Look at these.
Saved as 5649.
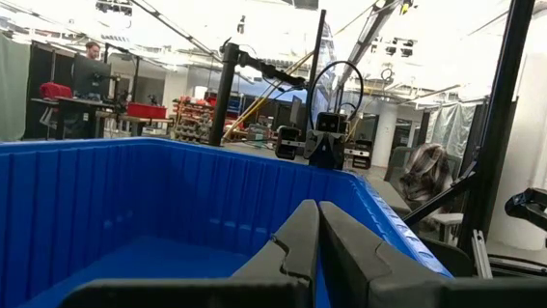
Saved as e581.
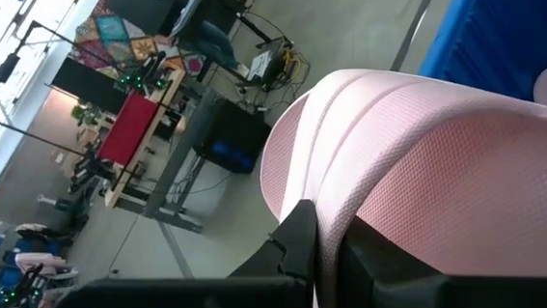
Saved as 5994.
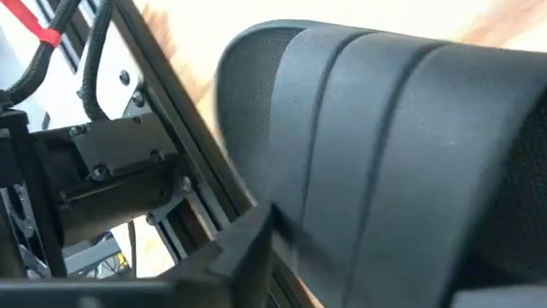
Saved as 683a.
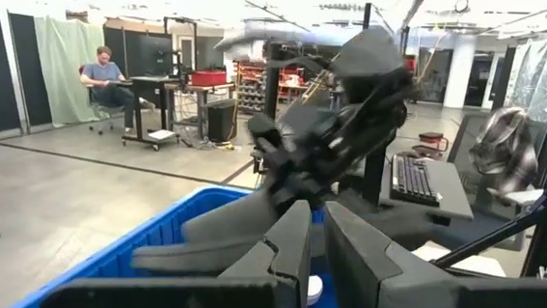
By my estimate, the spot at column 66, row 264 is 2029 mm from the camera.
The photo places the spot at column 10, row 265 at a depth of 2006 mm.
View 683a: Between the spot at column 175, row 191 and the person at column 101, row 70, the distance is 2532 mm.
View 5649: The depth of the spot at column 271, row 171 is 606 mm.
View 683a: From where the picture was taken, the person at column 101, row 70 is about 4523 mm away.
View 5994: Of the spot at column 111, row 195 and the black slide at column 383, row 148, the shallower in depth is the black slide at column 383, row 148.
